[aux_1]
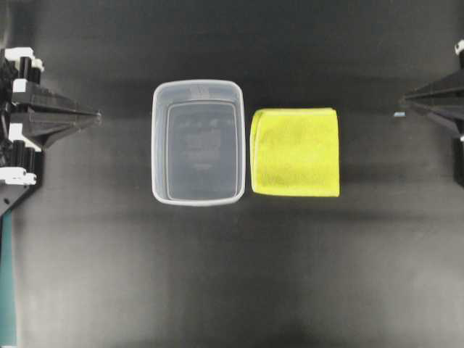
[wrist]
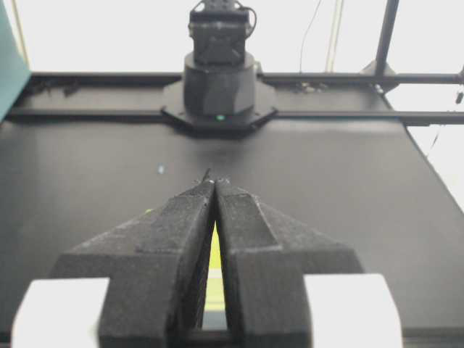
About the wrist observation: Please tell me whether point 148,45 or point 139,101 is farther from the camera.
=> Point 148,45, by depth.
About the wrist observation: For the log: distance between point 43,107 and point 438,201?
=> Straight line: 61.4cm.
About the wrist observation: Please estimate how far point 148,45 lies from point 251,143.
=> It comes to 40.8cm.
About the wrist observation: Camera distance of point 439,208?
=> Approximately 53.3cm.
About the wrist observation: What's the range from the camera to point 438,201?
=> Around 54.3cm.
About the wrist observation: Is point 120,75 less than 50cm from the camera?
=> no
